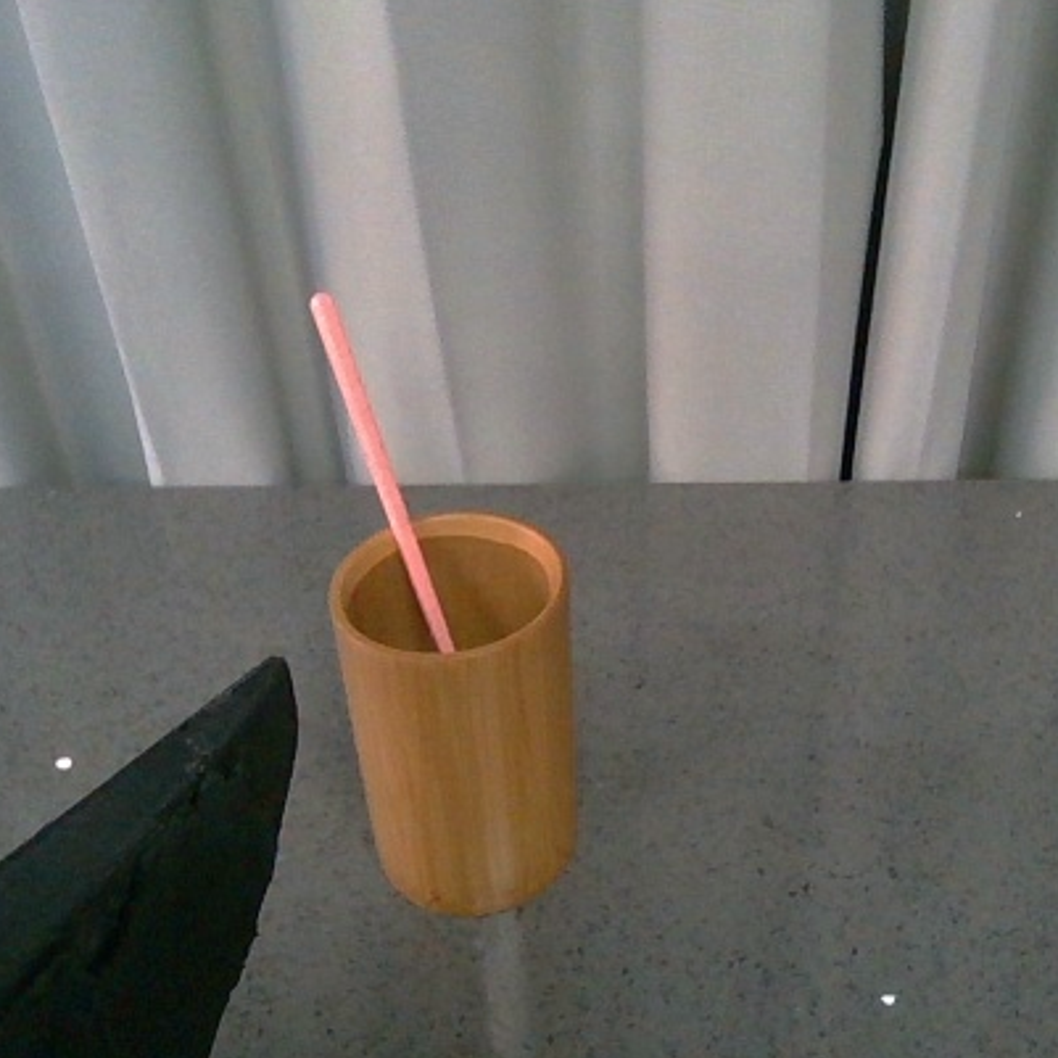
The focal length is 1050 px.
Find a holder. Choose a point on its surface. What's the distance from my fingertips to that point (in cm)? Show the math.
Where the fingertips would meet: pixel (703, 689), depth ~ 10.0 cm
Holder: pixel (460, 716), depth ~ 33.8 cm
Forward = object depth - fingertip depth = 33.8 - 10.0 = 23.8 cm
Right of the fingertips ~ -6.0 cm
Down from the fingertips ~ 6.2 cm
Total distance = sqrt(forward**2 + right**2 + down**2) = sqrt(23.8**2 + (-6.0)**2 + 6.2**2) = 25.3 cm
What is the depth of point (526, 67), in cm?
53.9
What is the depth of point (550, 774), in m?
0.374
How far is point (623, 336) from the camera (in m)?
0.642
